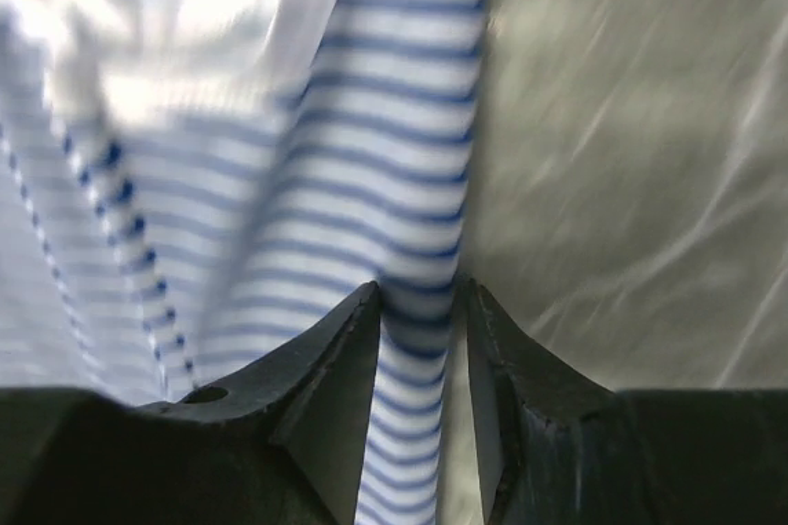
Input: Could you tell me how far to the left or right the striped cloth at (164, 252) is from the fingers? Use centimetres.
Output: Best guess: 8cm to the left.
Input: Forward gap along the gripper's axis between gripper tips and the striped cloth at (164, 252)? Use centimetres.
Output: The striped cloth at (164, 252): 2cm.
